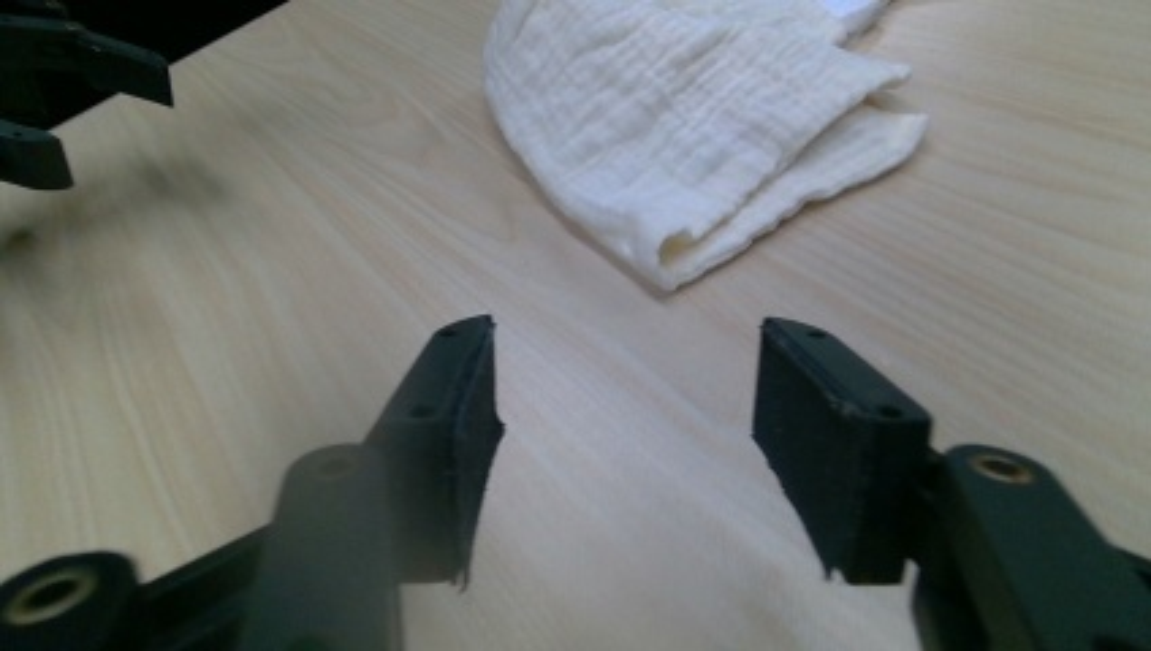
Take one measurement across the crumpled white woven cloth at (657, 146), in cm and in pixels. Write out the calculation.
Actual span ≈ 15.5 cm
Edges: (511, 146), (916, 146)
Span in pixels = 916 - 511 = 405 px
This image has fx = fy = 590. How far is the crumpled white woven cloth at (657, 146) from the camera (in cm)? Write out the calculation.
Depth = focal length * actual span / span in pixels = 590 * 15.5 / 405 = 22.6 cm
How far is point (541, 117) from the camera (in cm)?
24.5
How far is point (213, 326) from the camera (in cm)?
24.4
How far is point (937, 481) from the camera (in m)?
0.070
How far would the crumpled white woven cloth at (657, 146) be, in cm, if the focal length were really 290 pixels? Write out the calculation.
Depth = focal length * actual span / span in pixels = 290 * 15.5 / 405 = 11.1 cm
